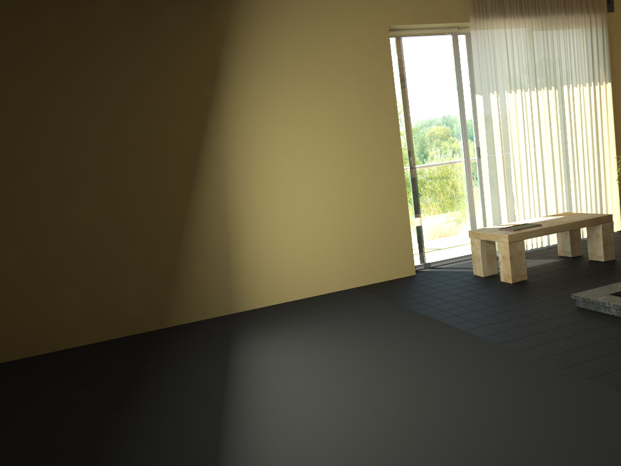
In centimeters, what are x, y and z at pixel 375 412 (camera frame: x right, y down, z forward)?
(29, 85, 243)

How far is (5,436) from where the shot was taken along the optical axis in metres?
2.69

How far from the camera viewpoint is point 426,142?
5.27m

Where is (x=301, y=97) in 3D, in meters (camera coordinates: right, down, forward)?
(-0.08, -1.09, 4.64)

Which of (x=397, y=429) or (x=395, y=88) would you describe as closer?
(x=397, y=429)

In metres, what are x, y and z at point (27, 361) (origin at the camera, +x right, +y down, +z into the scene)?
(-2.07, 1.00, 3.93)

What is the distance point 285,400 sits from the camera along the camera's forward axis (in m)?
2.68

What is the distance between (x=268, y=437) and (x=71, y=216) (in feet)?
8.49

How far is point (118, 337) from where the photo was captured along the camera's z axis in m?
4.24

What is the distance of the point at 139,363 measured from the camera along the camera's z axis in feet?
11.6

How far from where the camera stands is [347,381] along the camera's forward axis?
281 cm

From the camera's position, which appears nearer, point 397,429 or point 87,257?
point 397,429

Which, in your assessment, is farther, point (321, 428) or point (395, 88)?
point (395, 88)

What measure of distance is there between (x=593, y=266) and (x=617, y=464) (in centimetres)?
307

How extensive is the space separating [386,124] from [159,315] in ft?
8.54

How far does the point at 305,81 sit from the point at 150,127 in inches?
54.1

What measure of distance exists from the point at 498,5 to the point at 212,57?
9.39ft

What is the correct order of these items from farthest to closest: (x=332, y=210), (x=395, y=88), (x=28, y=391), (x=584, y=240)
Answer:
(x=584, y=240)
(x=395, y=88)
(x=332, y=210)
(x=28, y=391)

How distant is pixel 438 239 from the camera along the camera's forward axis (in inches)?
212

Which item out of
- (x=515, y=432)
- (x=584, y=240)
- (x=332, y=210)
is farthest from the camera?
(x=584, y=240)

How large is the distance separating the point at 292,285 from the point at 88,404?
82.3 inches

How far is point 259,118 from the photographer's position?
4529 mm

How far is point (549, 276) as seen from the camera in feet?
14.5
